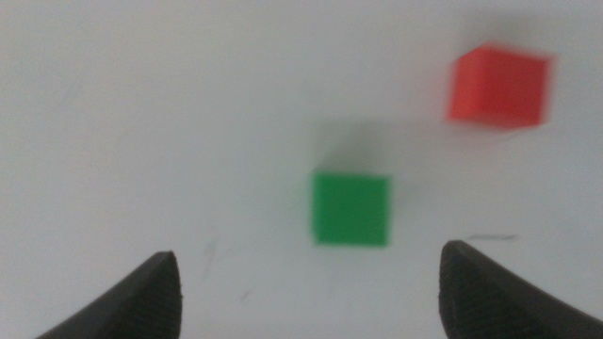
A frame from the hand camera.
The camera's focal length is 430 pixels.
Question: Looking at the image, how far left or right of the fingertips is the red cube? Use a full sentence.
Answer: The left/right gap between the gripper fingers and the red cube measures 4.9 in to the right.

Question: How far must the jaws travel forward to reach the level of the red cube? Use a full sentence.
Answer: In the gripper's forward direction, the gap from the tips to the red cube measures 7.0 in.

